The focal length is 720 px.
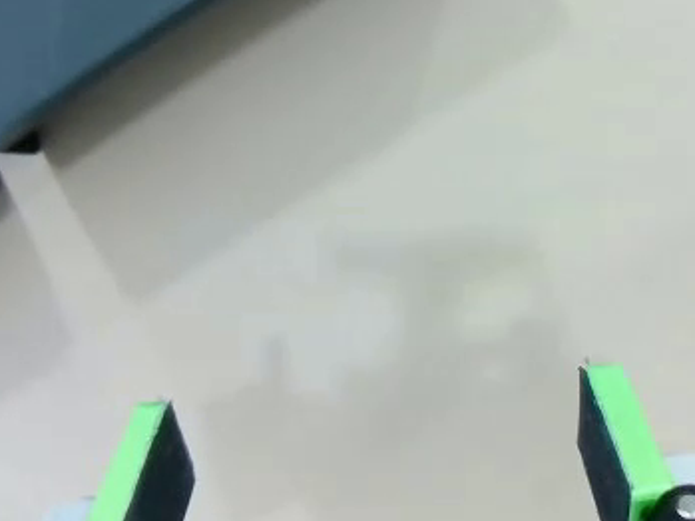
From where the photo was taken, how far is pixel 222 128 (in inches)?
11.50

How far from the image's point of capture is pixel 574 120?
0.274m

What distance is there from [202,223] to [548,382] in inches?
5.98

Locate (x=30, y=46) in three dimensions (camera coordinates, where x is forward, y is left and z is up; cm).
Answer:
(23.4, 11.4, 7.4)

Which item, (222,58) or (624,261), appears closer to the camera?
(624,261)

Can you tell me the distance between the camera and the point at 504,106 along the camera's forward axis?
27.8 cm

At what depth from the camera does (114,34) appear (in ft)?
0.763

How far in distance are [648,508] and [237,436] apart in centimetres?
20.9

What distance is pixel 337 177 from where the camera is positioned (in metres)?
0.285

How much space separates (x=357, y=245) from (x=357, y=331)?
1.32 inches

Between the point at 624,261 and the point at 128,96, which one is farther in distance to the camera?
the point at 128,96

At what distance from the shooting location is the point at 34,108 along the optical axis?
238 mm

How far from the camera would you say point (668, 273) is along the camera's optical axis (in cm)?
26.7

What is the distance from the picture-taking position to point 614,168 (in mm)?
272

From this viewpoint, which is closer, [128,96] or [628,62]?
[628,62]

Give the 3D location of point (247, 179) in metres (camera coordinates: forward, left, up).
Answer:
(0.290, 0.040, 0.032)

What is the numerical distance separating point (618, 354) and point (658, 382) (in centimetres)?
2.1

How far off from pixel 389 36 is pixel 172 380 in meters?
0.167

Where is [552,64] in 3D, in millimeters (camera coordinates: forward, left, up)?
(276, -83, 78)

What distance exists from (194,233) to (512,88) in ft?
0.465

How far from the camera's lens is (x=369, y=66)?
0.285m
